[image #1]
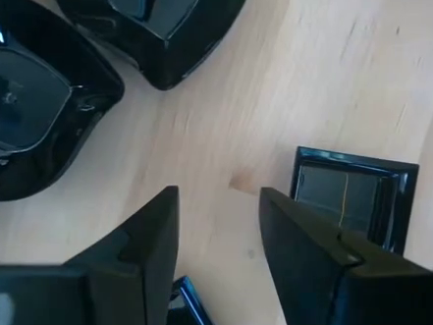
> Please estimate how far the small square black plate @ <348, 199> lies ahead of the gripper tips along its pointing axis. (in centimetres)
5.2cm
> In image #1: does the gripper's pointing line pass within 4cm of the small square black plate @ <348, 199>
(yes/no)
no
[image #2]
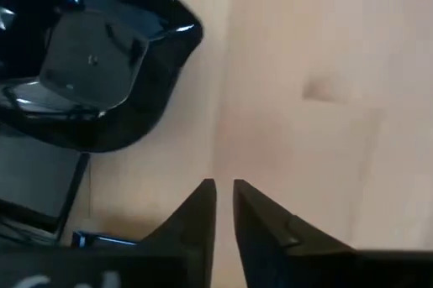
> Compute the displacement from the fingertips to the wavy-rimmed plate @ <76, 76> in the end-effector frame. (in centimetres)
left by 6.5cm, then up by 4.4cm, then forward by 3.0cm
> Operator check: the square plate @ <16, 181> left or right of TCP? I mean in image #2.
left
